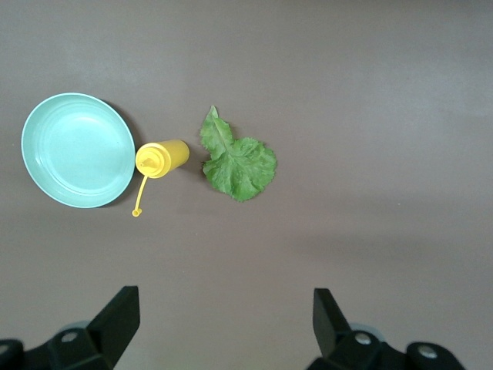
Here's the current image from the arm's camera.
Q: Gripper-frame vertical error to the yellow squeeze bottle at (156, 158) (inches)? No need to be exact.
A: It's 3 inches up in the gripper's frame.
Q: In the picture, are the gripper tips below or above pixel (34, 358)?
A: The gripper tips appear above pixel (34, 358) in the picture.
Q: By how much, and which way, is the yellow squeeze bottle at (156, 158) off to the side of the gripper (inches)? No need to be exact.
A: Probably 4 inches to the left.
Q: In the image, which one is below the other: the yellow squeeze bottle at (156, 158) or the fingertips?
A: In the image, the fingertips are below the yellow squeeze bottle at (156, 158).
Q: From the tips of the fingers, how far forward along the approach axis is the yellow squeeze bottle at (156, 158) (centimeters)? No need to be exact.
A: Approximately 23 centimeters.
